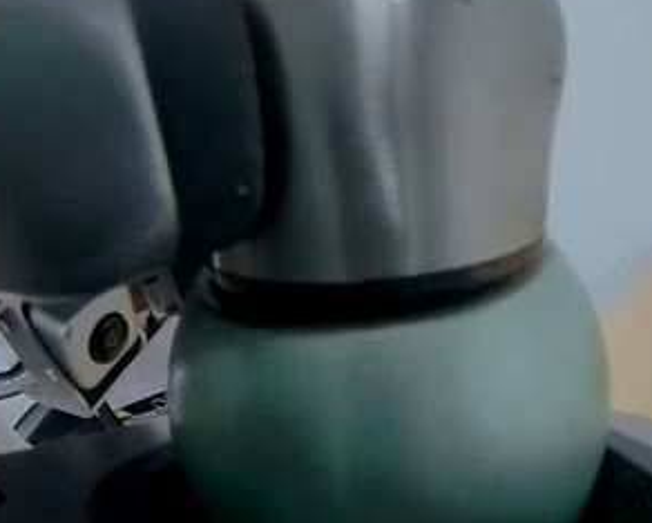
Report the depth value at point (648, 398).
It's about 0.278 m away.

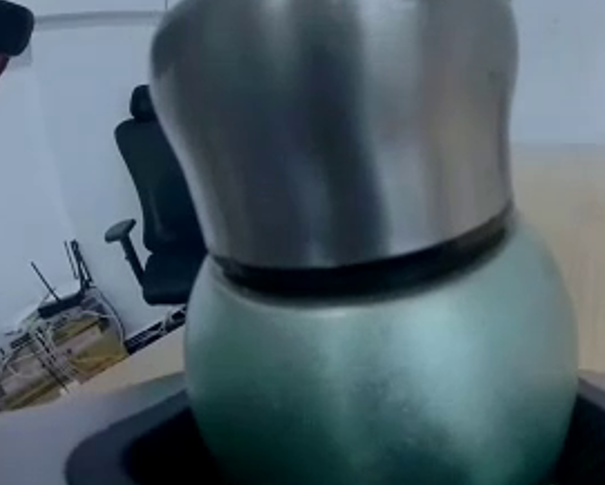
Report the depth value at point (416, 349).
It's about 0.063 m away.

